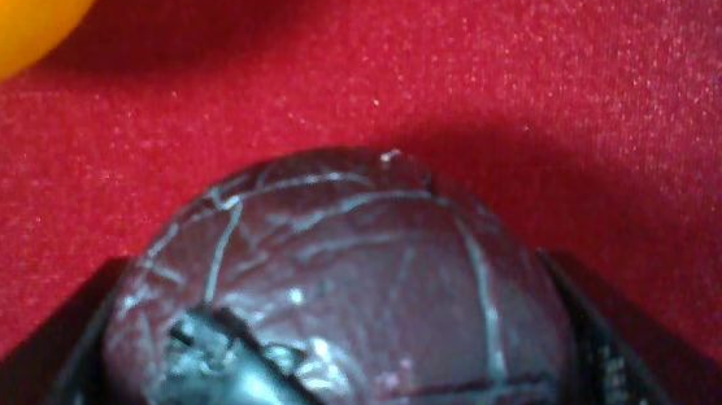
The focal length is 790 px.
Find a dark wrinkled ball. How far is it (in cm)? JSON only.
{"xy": [351, 260], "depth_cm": 8.0}
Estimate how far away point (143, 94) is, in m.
0.145
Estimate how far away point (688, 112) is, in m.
0.146
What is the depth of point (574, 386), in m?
0.085
